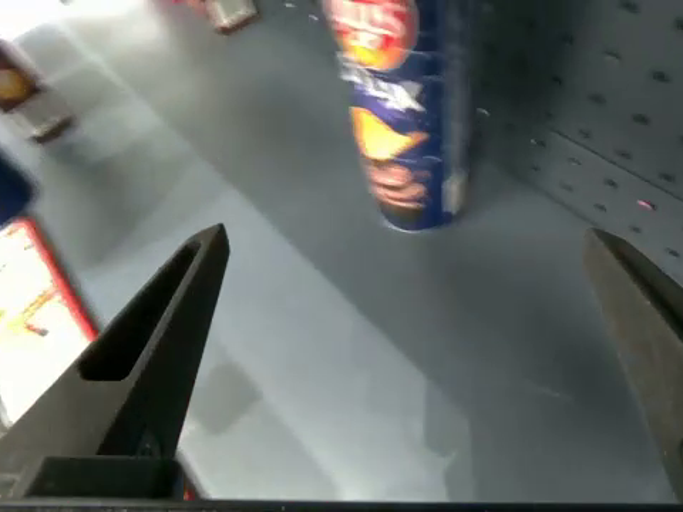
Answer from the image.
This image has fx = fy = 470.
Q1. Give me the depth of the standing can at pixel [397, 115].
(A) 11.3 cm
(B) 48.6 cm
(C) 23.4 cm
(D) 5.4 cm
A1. C

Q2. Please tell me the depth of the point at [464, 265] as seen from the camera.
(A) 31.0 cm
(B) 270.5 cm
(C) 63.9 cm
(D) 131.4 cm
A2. A

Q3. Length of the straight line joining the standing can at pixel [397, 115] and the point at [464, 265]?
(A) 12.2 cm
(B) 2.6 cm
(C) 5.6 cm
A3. A

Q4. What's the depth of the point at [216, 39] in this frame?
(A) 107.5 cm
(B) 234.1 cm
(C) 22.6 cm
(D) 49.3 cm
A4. D

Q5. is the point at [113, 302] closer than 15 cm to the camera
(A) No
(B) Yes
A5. A

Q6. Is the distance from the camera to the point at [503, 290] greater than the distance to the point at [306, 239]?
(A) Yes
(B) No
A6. B

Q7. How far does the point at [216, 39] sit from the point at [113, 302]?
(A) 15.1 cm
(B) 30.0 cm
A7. B

